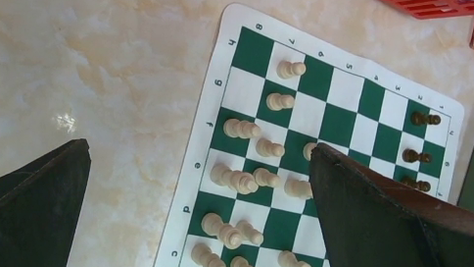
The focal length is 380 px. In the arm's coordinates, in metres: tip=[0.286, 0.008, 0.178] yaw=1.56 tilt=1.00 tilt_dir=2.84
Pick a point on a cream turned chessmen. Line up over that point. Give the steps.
Cream turned chessmen: at (213, 226)
Spot straight below the gripper: (114, 141)
Offset right in the image ~ 0.081 m
Offset up in the image ~ -0.070 m
Image right, in the arm's axes = (cos(yaw), sin(yaw)) = (cos(1.56), sin(1.56)) = (0.011, 1.000)
Image up, in the arm's axes = (-sin(yaw), cos(yaw)) = (-1.000, 0.011)
Move = offset right * image right + offset up * image up = 0.081 * (0.011, 1.000) + (-0.070) * (-1.000, 0.011) = (0.071, 0.080) m
Goal = tip + move = (0.286, 0.008) + (0.071, 0.080) = (0.357, 0.088) m
Length of the move = sqrt(0.071**2 + 0.080**2) = 0.107 m
Lined up before moving (within 0.02 m)? 0.107 >= 0.02, so no
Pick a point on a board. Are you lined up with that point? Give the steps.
Board: at (355, 107)
Spot straight below the gripper: (114, 141)
Offset right in the image ~ 0.246 m
Offset up in the image ~ 0.032 m
Image right, in the arm's axes = (cos(yaw), sin(yaw)) = (cos(1.56), sin(1.56)) = (0.011, 1.000)
Image up, in the arm's axes = (-sin(yaw), cos(yaw)) = (-1.000, 0.011)
Move = offset right * image right + offset up * image up = 0.246 * (0.011, 1.000) + 0.032 * (-1.000, 0.011) = (-0.029, 0.246) m
Goal = tip + move = (0.286, 0.008) + (-0.029, 0.246) = (0.257, 0.254) m
Length of the move = sqrt((-0.029)**2 + 0.246**2) = 0.248 m
Lined up (within 0.02 m)? 0.248 >= 0.02, so no
